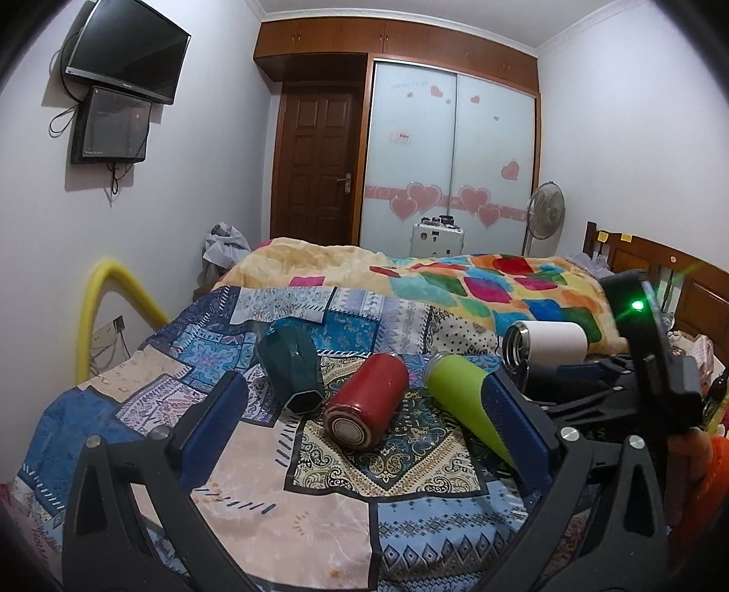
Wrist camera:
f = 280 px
(1) Taking the point at (225,403) as the closer one, how much farther is the point at (541,102) in inches?
Solution: 61.8
(2) Depth to the point at (311,436), please. Measure in inches.
Solution: 9.5
(3) Let me know the depth of the point at (589,272). Measure in inches.
Solution: 41.4
(4) By what amount is the point at (465,211) deeper than the point at (315,352) in inches?
Solution: 69.2
(5) Measure the straight-line distance from the point at (311,436) to the point at (589,272). Measure in inches.
Solution: 56.4
(6) How far does the point at (480,182) lie from the point of view of this shot in inches?
Solution: 78.6
(7) What distance separates the point at (480,182) from the point at (541,102) in inches?
Solution: 41.8
